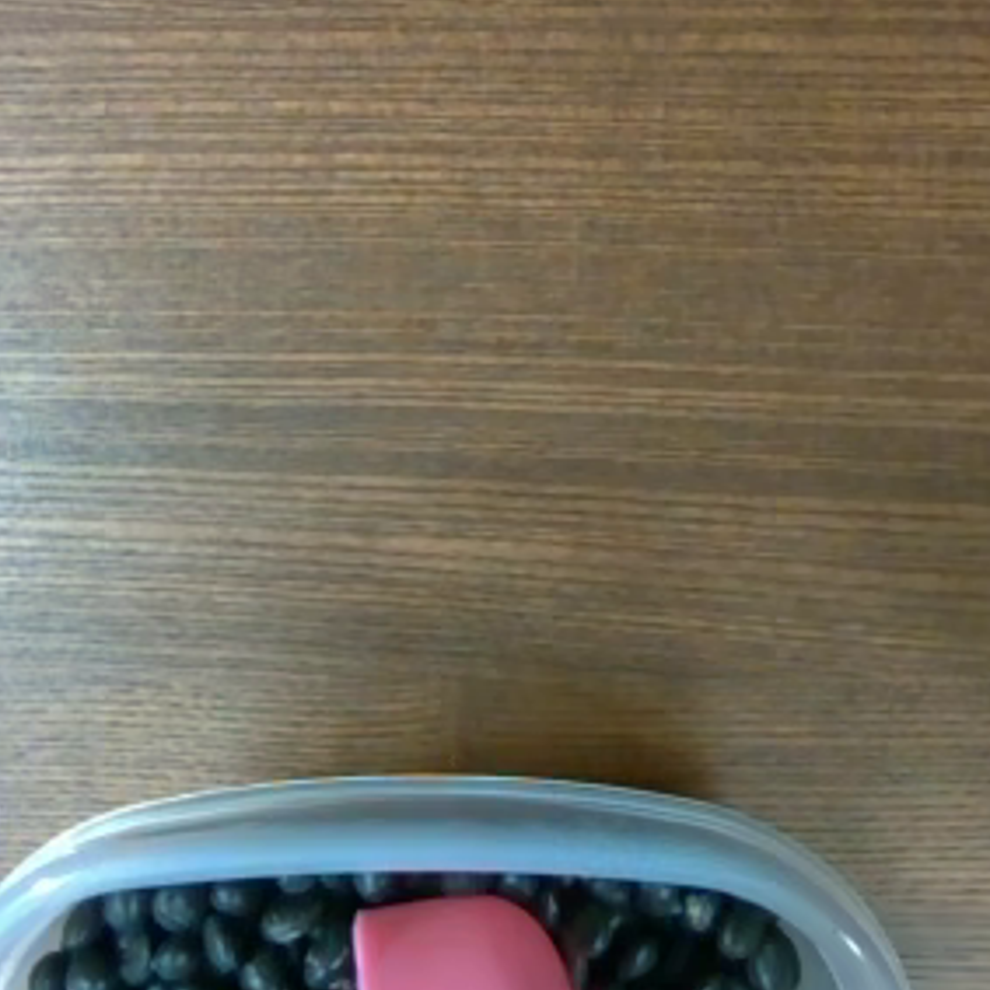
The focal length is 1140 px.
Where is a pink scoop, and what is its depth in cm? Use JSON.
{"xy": [463, 970], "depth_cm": 18.5}
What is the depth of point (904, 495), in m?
0.246
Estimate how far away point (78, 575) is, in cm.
25.1
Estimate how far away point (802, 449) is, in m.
0.247
